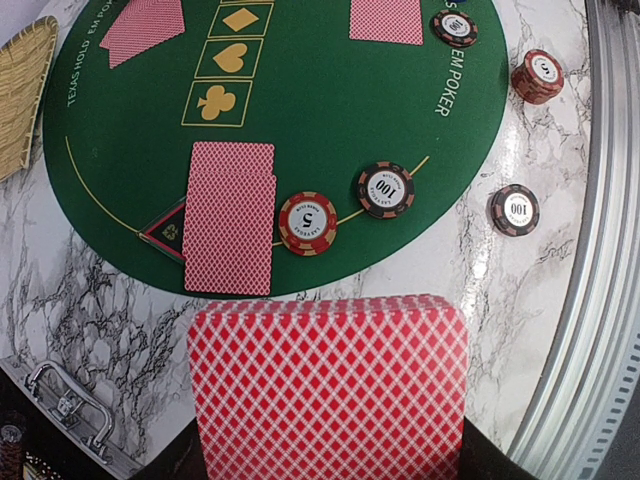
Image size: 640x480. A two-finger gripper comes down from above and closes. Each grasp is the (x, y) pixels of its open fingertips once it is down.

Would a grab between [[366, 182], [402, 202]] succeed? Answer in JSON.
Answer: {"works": false, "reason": "too_narrow"}

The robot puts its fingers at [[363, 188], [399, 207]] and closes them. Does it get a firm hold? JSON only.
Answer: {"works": false, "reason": "too_narrow"}

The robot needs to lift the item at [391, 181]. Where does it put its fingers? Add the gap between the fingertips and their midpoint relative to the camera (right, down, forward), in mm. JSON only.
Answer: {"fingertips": [[347, 170], [421, 213]], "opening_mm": 61, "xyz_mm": [42, -39, 237]}

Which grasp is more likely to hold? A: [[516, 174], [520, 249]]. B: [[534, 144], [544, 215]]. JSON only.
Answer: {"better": "A", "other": "misses"}

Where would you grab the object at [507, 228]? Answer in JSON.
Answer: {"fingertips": [[502, 172], [525, 248]]}

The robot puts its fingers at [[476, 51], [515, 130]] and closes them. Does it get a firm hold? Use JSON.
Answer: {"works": false, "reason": "misses"}

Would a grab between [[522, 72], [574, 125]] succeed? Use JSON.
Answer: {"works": false, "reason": "finger_hits_object"}

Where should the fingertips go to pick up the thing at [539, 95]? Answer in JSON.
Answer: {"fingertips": [[507, 55], [559, 109]]}

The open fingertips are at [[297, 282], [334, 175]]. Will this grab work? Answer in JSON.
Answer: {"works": true}

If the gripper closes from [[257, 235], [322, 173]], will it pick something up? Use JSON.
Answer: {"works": false, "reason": "slips"}

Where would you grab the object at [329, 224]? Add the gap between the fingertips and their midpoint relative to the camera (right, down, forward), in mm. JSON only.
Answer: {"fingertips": [[273, 254], [342, 194]], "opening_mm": 65, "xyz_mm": [-13, -16, 239]}

